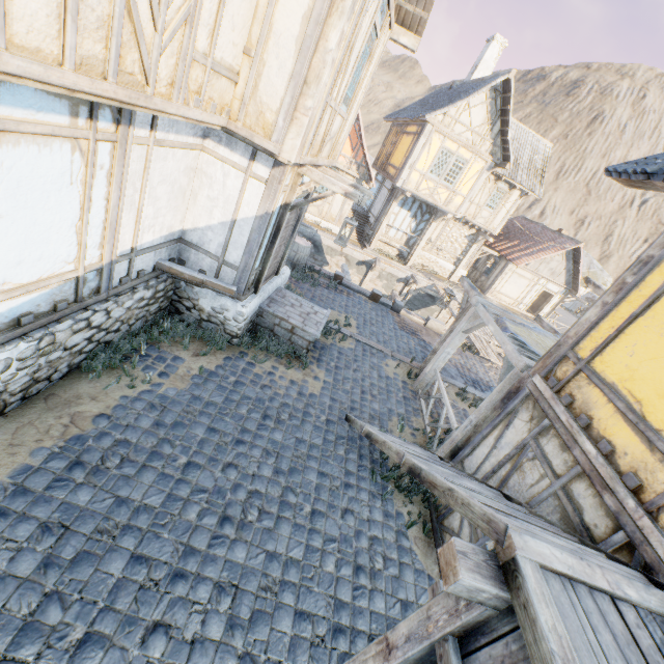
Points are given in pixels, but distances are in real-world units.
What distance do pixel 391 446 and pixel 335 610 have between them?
6.96 ft

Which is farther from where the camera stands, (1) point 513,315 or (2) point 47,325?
(1) point 513,315

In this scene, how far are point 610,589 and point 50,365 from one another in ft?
21.0

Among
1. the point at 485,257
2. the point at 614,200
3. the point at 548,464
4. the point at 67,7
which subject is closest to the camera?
the point at 67,7

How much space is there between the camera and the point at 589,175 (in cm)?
6538

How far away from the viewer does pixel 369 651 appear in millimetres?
2975

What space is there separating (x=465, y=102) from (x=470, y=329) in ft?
43.6

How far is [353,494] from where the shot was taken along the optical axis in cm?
566

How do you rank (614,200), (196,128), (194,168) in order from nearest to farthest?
(196,128)
(194,168)
(614,200)

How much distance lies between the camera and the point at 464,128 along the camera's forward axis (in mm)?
16047

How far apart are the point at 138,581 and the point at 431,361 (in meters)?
7.56

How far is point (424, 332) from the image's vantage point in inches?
524

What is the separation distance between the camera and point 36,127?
318cm

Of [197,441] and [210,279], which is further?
[210,279]

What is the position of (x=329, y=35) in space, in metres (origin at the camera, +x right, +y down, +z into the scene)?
(-0.04, -4.04, 4.52)

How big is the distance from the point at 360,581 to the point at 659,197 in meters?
90.6

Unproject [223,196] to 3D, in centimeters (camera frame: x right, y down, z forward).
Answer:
(-203, -254, 622)

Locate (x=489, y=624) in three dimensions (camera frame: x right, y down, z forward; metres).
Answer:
(1.01, 1.87, 2.13)

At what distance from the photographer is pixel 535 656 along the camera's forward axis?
1.74 meters

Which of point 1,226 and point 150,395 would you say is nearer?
point 1,226

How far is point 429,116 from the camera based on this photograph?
15.0 meters

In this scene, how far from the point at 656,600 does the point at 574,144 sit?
91.0 metres

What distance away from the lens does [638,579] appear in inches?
106
